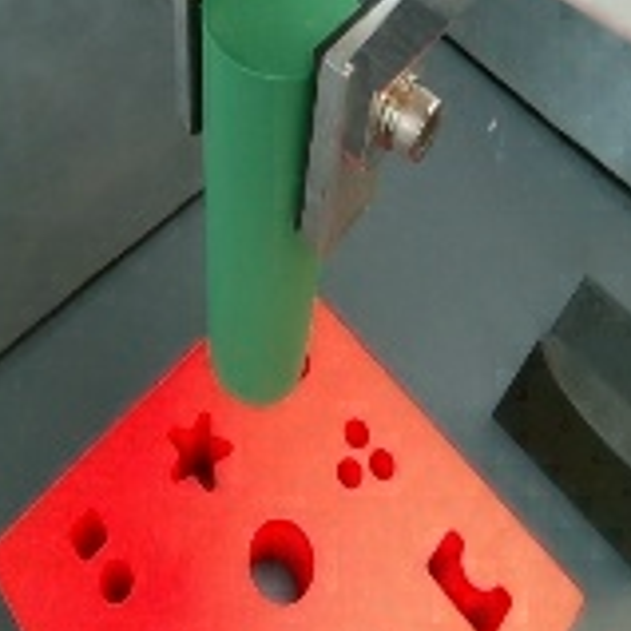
For this image, determine the depth of the point at [355, 77].

About 11.0 cm.

Checking: how far is the point at [533, 533] from my camera right now?

About 42.5 cm.

the camera and the point at [220, 490] less than 60 cm apart? Answer yes or no.

Yes.

Where along the depth axis is the point at [263, 490], counting from the camera?

About 35.2 cm.

I want to know how far the point at [33, 93] is from the camera.

About 40.1 cm.

Estimate the distance that separates the point at [355, 77] and the point at [33, 93].

About 36.3 cm.

